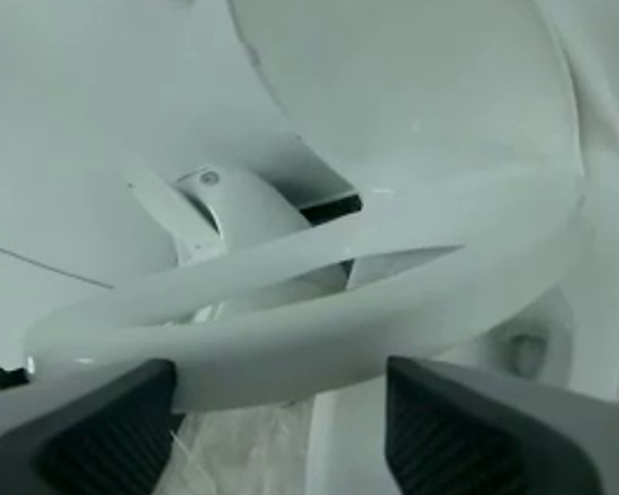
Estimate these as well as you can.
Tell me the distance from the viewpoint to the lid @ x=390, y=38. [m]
Depth: 0.323 m.
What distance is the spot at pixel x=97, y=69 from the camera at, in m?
The spot at pixel x=97, y=69 sits about 1.000 m away.
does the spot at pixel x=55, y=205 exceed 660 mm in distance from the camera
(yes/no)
yes
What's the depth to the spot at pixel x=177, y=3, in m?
Estimated at 0.667 m.
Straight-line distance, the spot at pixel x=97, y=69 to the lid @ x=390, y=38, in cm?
Somewhere around 114.3 cm.
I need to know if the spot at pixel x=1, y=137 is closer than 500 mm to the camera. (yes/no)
no
